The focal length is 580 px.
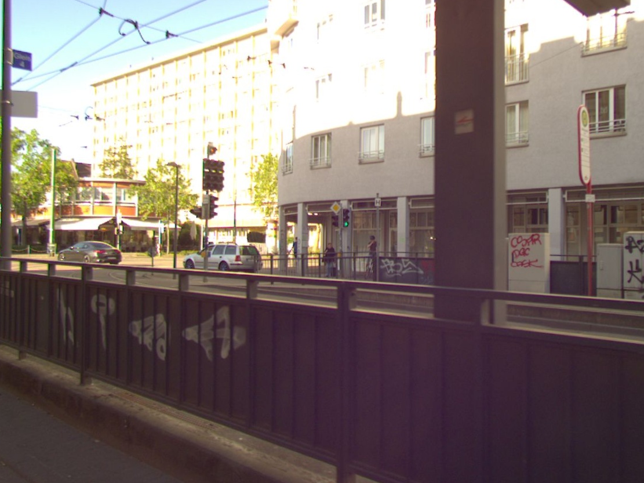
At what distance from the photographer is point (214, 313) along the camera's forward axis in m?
13.0

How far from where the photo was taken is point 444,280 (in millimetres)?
14211

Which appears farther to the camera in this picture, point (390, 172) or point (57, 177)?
point (57, 177)

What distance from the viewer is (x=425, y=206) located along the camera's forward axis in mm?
26684

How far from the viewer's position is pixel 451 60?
242 cm

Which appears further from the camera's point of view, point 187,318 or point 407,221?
point 407,221

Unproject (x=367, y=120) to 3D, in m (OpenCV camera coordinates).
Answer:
(2.04, -5.21, 25.30)

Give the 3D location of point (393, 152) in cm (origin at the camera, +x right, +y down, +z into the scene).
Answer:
(308, -365, 2426)

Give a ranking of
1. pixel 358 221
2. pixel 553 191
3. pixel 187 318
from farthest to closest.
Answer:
pixel 358 221 > pixel 553 191 > pixel 187 318

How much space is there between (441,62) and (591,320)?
8699mm

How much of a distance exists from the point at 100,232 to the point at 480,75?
7023cm

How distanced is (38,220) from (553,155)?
5845 centimetres

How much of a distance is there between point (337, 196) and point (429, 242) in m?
4.90

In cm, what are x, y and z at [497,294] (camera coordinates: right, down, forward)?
(393, 114, 1272)

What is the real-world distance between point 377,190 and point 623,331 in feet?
53.2

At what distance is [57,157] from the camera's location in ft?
212

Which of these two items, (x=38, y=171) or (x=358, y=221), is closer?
(x=358, y=221)

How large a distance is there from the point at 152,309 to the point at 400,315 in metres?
5.69

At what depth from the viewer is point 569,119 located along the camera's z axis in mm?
19017

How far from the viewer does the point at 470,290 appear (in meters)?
13.5

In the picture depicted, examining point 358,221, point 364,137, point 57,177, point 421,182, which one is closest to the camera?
point 421,182

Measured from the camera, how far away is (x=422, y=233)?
26.9 m

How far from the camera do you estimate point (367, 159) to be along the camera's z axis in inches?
1011
